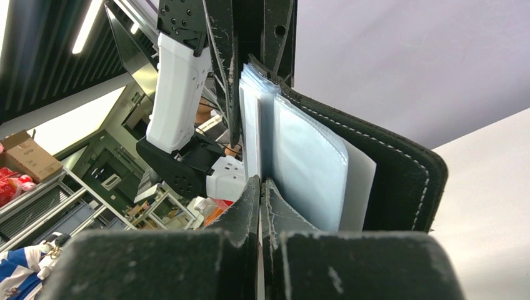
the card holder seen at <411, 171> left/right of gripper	right
